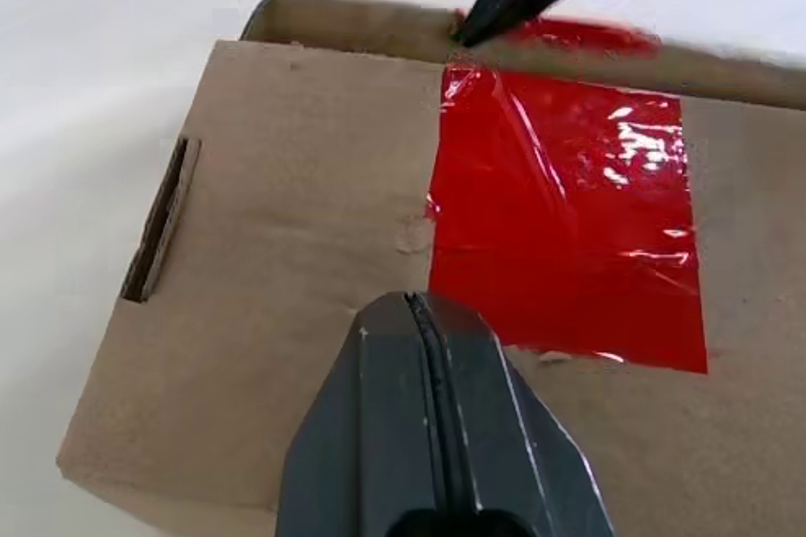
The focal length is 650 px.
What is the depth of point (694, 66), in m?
0.13
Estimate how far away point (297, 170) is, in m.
0.12
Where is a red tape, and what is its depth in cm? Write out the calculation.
Location: (563, 239)
Edge pixels: (428, 199), (696, 235)
Apparent size = √((696 - 428)² + (235 - 199)²) = 270 px
Physical size ≈ 4.7 cm
Distance = focal length × physical size / apparent size = 650 × 4.7 / 270 = 11.3 cm
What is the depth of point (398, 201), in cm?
11.3
